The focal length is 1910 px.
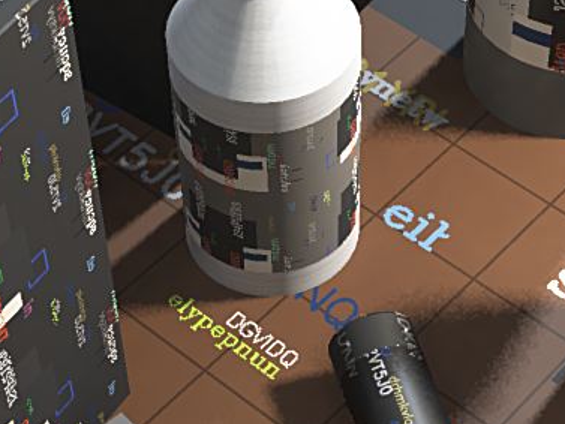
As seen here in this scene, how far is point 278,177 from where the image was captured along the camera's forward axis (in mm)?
690

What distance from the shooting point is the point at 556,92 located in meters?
0.77

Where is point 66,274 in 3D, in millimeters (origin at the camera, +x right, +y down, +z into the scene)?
(-71, 21, 632)

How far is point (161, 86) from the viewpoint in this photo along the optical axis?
777 millimetres

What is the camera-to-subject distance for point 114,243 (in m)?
0.76

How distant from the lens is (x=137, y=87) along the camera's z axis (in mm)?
790

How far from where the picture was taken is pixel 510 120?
0.80 m

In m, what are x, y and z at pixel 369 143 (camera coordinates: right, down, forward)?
(0.036, -0.029, 0.794)

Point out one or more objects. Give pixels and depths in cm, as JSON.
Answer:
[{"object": "bottle", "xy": [267, 108], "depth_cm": 66.2}]

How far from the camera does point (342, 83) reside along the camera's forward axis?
0.67 metres

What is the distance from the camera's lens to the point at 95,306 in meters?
0.66
